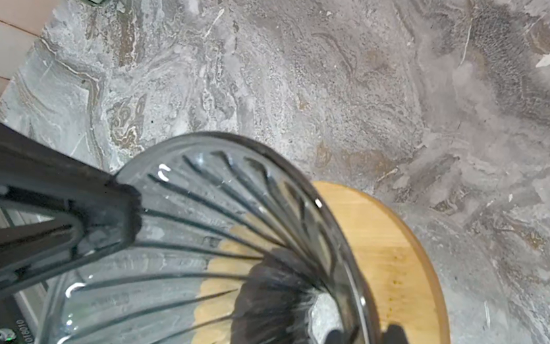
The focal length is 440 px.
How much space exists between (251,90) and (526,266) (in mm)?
227

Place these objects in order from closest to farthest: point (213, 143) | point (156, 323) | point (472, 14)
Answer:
point (213, 143), point (156, 323), point (472, 14)

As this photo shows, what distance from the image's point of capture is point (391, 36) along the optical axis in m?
0.29

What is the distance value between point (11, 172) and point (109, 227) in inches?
1.09

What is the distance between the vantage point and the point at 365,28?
0.30 metres

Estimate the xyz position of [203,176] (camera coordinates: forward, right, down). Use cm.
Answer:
(14.3, -2.0, 0.0)

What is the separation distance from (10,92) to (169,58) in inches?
9.34

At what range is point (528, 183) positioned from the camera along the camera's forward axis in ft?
0.75

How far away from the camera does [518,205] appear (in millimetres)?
231

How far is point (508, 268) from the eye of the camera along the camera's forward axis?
0.23 m

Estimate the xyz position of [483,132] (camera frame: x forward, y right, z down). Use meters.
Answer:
(0.246, 0.125, -0.021)

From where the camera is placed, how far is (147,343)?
6.18 inches

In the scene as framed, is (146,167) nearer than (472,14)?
Yes

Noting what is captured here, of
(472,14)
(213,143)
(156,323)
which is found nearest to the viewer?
(213,143)

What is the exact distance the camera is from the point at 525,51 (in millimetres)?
236

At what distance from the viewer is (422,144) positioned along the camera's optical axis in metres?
0.27

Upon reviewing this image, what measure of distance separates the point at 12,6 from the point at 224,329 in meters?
0.58

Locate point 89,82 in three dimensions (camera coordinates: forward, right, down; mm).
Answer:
(470, -175, -86)

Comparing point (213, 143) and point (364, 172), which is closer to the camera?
point (213, 143)

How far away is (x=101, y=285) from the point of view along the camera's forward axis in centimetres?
15.6

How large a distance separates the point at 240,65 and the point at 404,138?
15.4cm

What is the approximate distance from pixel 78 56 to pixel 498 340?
45.1cm
